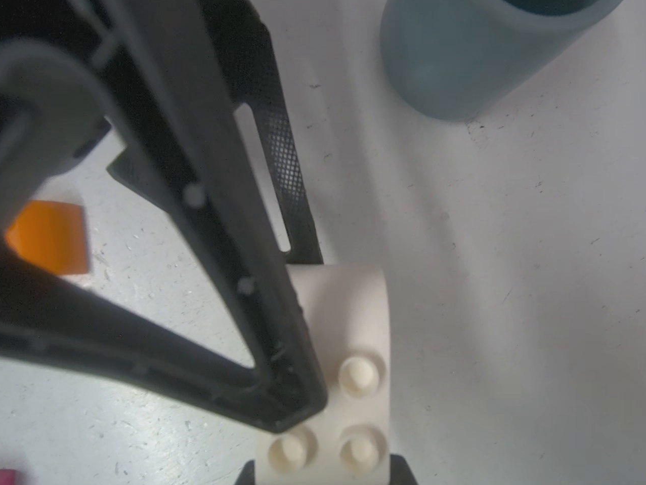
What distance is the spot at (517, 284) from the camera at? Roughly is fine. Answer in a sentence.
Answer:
That's 202 mm.
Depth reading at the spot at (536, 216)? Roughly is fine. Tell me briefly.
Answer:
About 207 mm.
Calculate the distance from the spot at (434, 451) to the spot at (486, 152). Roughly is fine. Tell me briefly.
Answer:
Just about 157 mm.
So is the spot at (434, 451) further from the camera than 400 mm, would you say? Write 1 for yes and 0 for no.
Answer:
0
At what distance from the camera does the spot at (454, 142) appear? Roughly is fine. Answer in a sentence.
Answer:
I'd say 199 mm.
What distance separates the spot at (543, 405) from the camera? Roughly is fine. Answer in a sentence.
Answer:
The spot at (543, 405) sits about 200 mm away.
